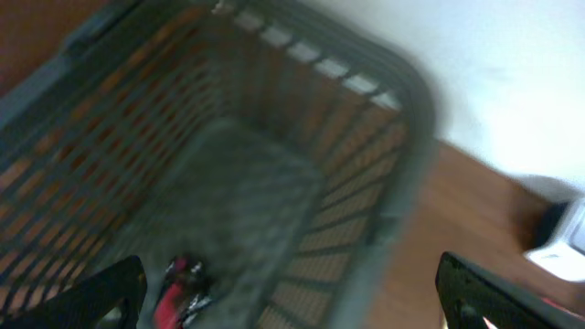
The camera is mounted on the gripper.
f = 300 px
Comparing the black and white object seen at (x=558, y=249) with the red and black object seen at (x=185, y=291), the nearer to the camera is the red and black object.
